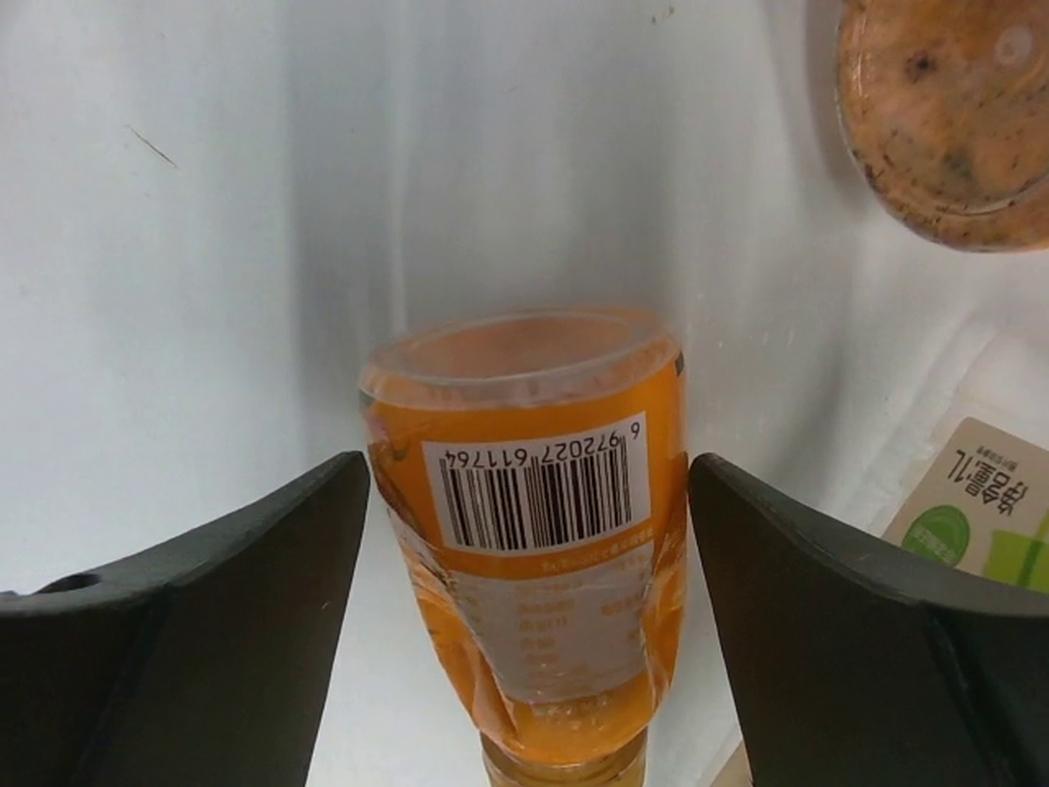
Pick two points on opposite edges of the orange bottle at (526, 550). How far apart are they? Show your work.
Actual size ~ 5.5 cm
Opposite edges: (403, 554), (684, 545)
Apparent size = sqrt((684 - 403)**2 + (554 - 545)**2) = 281 px
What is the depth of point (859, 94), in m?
0.12
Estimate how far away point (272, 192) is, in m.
0.15
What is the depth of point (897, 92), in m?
0.11
